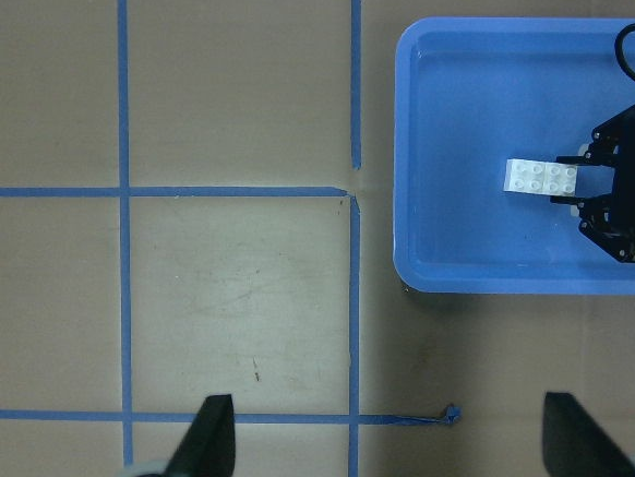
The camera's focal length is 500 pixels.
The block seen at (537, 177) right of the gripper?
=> yes
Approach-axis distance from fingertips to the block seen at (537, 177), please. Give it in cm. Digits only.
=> 34.8
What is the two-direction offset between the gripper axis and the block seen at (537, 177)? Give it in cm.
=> 17.1 right, then 6.0 up
